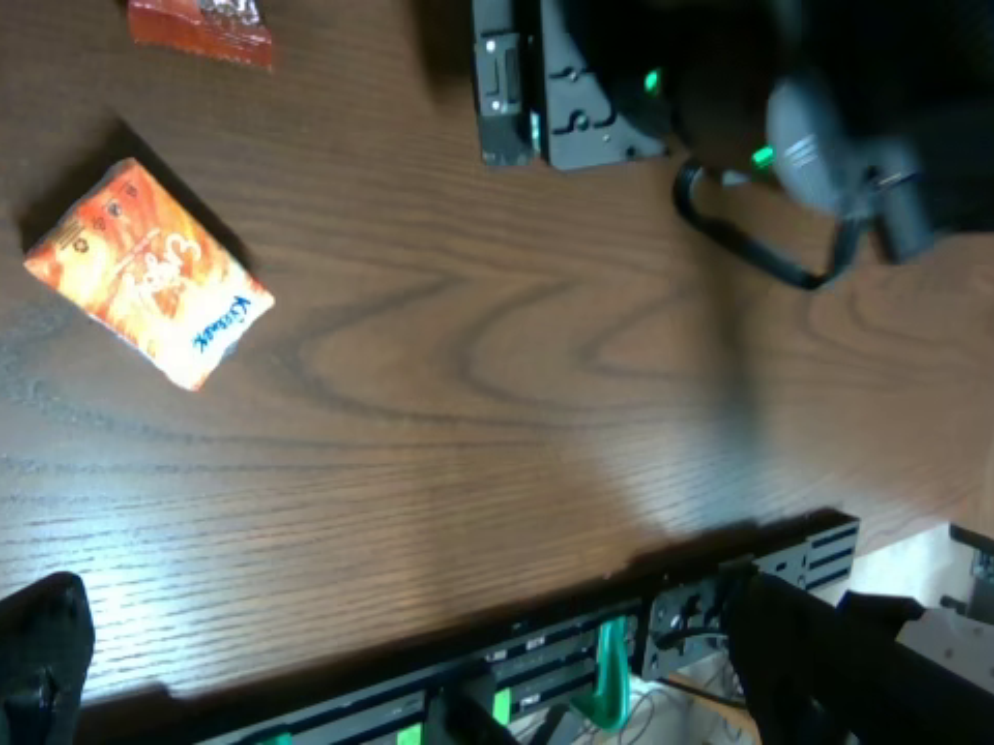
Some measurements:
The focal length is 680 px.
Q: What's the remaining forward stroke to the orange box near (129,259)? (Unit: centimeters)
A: Estimated 15.6 centimeters.
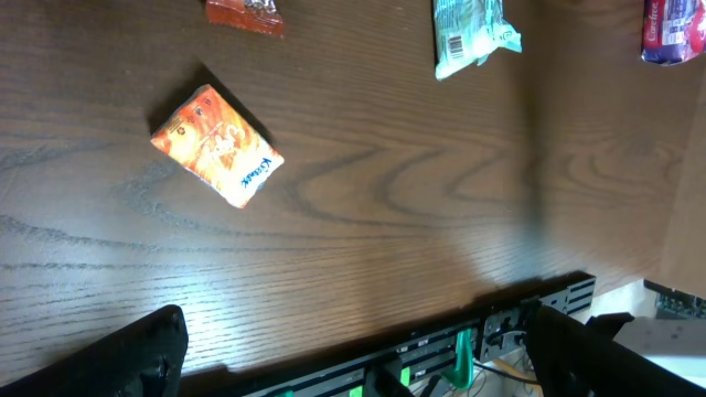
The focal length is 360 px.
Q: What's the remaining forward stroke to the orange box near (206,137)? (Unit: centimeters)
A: Estimated 15.6 centimeters.
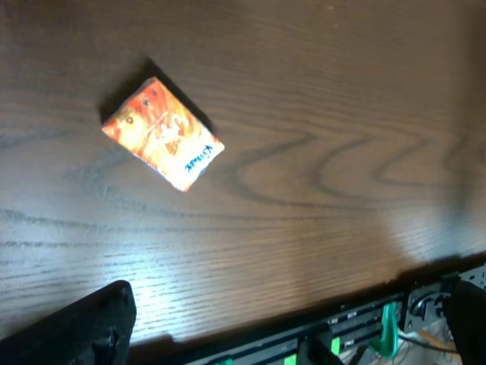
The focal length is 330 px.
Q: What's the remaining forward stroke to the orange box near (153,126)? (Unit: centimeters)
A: Estimated 15.6 centimeters.
